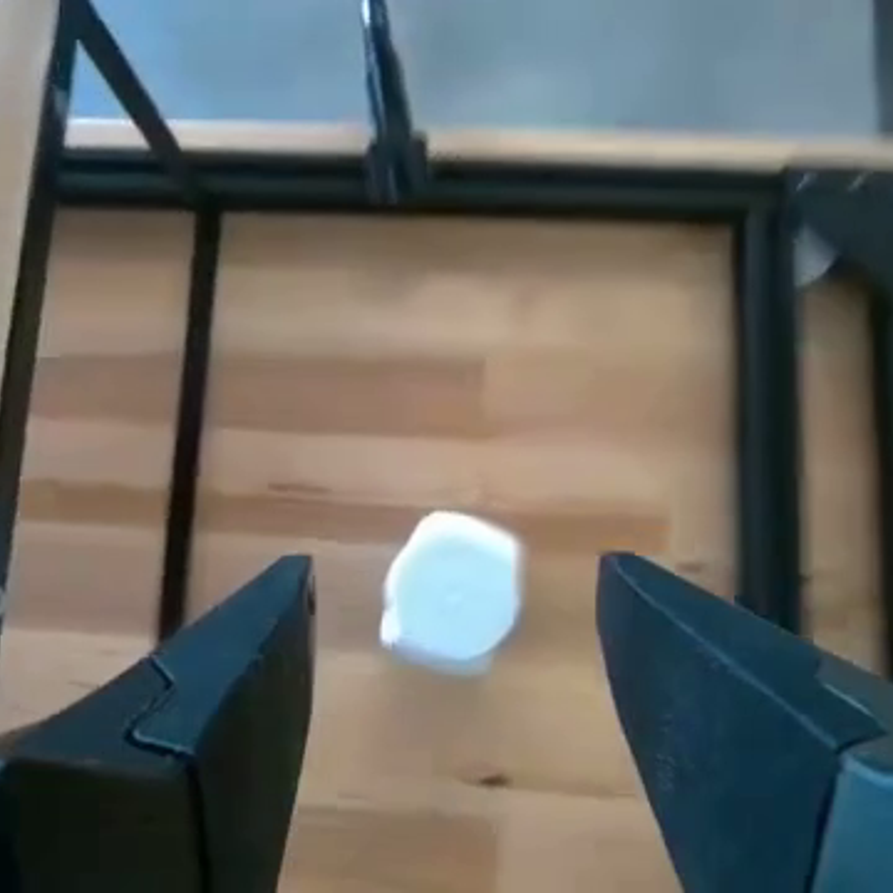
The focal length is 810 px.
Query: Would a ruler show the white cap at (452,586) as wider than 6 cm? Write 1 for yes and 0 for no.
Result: 0
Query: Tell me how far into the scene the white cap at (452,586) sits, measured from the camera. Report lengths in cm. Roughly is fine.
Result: 24 cm
